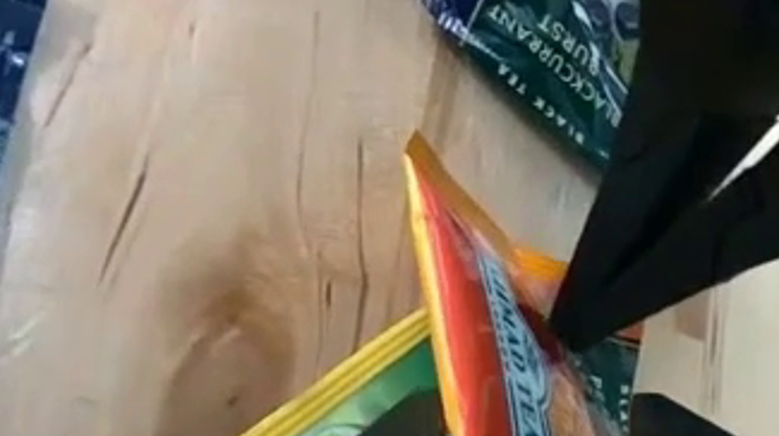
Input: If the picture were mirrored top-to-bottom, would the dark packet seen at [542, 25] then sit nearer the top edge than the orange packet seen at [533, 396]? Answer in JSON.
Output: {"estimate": "no"}
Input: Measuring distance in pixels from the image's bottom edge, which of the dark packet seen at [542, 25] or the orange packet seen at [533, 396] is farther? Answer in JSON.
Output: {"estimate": "the dark packet"}
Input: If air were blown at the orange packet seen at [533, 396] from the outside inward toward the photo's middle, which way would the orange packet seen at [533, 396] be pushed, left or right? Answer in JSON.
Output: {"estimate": "left"}
